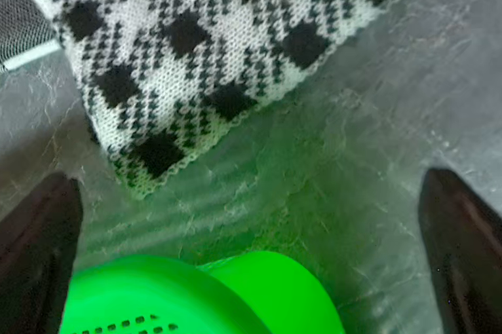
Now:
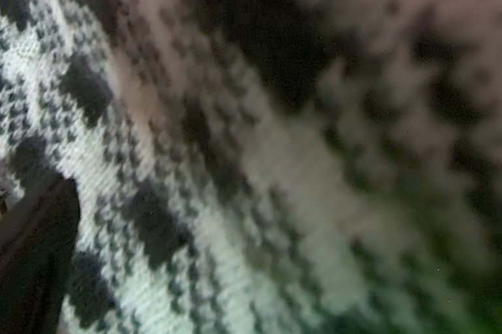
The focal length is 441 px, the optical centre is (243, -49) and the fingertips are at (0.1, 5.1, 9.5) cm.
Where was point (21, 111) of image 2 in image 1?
out of view
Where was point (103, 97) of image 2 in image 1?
out of view
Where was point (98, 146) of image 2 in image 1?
[146, 2]
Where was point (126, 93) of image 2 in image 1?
out of view
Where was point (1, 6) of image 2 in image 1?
out of view
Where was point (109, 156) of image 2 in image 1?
[153, 6]
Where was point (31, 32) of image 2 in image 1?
out of view
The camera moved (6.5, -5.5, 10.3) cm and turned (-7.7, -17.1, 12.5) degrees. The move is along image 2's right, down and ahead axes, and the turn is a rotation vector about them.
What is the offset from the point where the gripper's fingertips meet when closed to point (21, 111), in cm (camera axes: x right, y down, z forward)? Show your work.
Match in image 1: out of view, so can't triangulate
Estimated depth ~ 15.4 cm
Right of the camera ~ -7.7 cm
Down from the camera ~ 5.2 cm
From the fingertips = (right, down, depth) - fingertips = (-7.7, 5.2, 15.4) - (0.1, 5.1, 9.5) = (-7.8, 0.1, 5.9) cm
Between the fingers? no
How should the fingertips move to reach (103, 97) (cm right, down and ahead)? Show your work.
Match in image 1: out of view, so can't triangulate
Estimated depth ~ 12.6 cm
Right of the camera ~ -4.0 cm
Down from the camera ~ 3.9 cm
From the fingertips = (right, down, depth) - fingertips = (-4.0, 3.9, 12.6) - (0.1, 5.1, 9.5) = (-4.1, -1.2, 3.1) cm
Between the fingers? no
